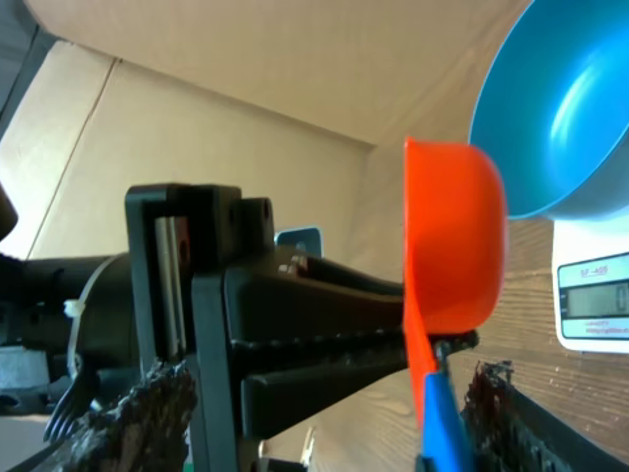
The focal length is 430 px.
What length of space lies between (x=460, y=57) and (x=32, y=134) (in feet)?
2.806

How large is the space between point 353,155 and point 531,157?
2.320 feet

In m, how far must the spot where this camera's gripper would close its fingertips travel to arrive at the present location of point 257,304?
0.032

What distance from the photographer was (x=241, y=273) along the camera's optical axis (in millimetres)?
116

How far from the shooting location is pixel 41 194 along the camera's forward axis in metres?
0.878

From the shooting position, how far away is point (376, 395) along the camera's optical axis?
0.653 metres

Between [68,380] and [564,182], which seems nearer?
[68,380]

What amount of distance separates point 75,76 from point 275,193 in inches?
19.52

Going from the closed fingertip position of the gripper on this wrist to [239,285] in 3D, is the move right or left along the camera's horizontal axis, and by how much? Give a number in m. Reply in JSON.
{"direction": "left", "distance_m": 0.024}

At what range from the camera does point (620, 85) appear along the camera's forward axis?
279 mm

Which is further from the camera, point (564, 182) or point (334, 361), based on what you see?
point (564, 182)

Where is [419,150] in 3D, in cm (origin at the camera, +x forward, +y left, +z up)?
(11.2, -2.8, 2.3)

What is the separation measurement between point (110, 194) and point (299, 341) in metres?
0.894

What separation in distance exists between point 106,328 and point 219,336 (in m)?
0.037

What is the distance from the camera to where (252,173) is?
3.170 feet

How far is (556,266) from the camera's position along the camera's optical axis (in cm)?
32.4

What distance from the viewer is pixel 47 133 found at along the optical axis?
0.906m

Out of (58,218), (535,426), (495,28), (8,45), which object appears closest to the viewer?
(535,426)

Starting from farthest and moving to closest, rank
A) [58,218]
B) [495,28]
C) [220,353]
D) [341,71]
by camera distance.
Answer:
[58,218] > [341,71] > [495,28] > [220,353]

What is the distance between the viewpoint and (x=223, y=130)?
0.962m

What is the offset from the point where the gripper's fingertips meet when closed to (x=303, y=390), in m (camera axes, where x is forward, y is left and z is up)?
(0.024, 0.007, -0.008)

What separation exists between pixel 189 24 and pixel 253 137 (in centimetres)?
28.2

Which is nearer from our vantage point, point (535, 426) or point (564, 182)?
point (535, 426)

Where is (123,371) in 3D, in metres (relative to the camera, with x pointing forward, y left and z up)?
(0.126, 0.055, -0.039)

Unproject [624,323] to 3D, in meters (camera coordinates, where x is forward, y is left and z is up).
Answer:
(0.262, -0.198, -0.056)

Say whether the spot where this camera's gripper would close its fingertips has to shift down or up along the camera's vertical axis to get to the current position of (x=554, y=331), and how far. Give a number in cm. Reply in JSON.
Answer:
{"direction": "down", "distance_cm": 4.3}

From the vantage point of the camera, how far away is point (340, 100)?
2.797ft
